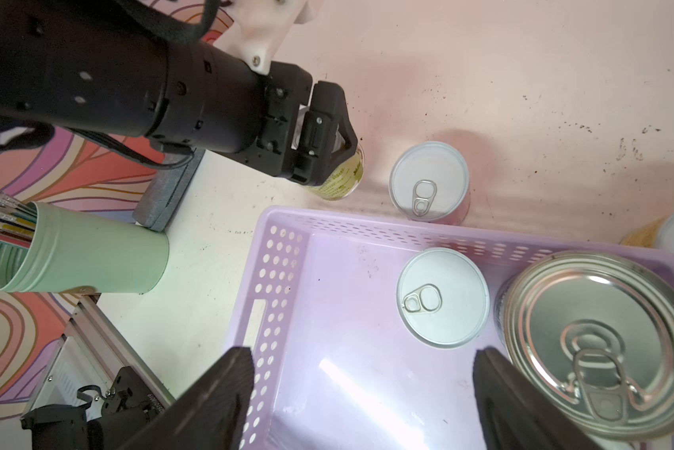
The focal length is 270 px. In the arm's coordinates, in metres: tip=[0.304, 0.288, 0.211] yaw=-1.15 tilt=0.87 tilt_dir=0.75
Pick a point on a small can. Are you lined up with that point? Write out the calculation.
Small can: at (442, 298)
Where the gripper would land if lowered straight down: (429, 335)
Offset right in the picture ≈ 0.012 m
Offset up in the picture ≈ 0.027 m
Picture right, in the arm's axes = (cos(yaw), sin(yaw)) = (cos(-1.15), sin(-1.15)) = (0.408, -0.913)
Picture up, in the arm's axes = (-sin(yaw), cos(yaw)) = (0.913, 0.408)
Move = offset right × picture right + offset up × picture up = 0.012 × (0.408, -0.913) + 0.027 × (0.913, 0.408) = (0.030, 0.000) m
Goal = tip + move = (0.304, 0.288) + (0.030, 0.000) = (0.334, 0.288) m
Distance to move = √(0.030² + 0.000²) = 0.030 m
Lined up (within 0.02 m)? 0.030 ≥ 0.02, so no
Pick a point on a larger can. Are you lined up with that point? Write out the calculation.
Larger can: at (601, 340)
Where the gripper would land if lowered straight down: (429, 335)
Offset right in the picture ≈ 0.099 m
Offset up in the picture ≈ 0.004 m
Picture right, in the arm's axes = (cos(yaw), sin(yaw)) = (cos(-1.15), sin(-1.15)) = (0.408, -0.913)
Picture up, in the arm's axes = (-sin(yaw), cos(yaw)) = (0.913, 0.408)
Move = offset right × picture right + offset up × picture up = 0.099 × (0.408, -0.913) + 0.004 × (0.913, 0.408) = (0.044, -0.089) m
Goal = tip + move = (0.304, 0.288) + (0.044, -0.089) = (0.348, 0.199) m
Distance to move = √(0.044² + (-0.089)²) = 0.099 m
Lined up (within 0.02 m)? 0.099 ≥ 0.02, so no
